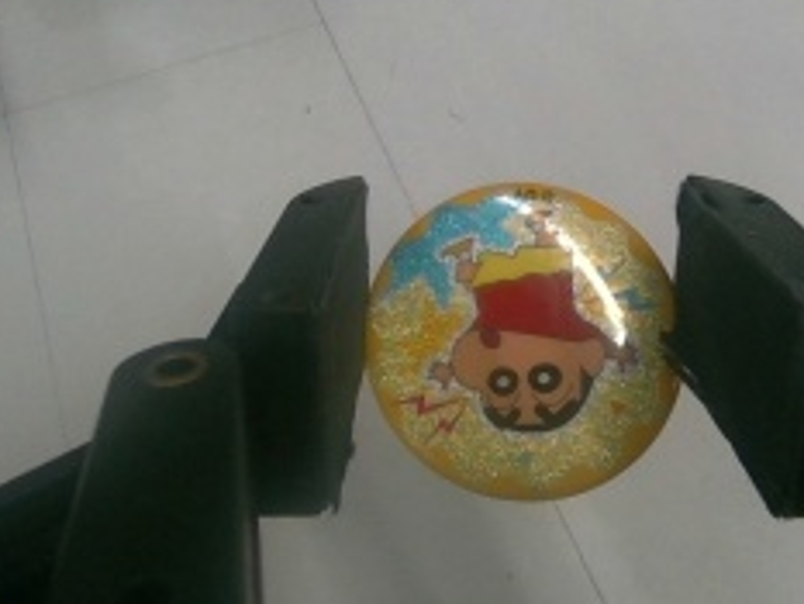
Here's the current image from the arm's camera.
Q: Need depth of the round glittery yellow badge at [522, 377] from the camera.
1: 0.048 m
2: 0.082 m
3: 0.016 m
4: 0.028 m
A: 2
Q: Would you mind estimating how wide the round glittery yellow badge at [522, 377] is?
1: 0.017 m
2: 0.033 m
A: 2
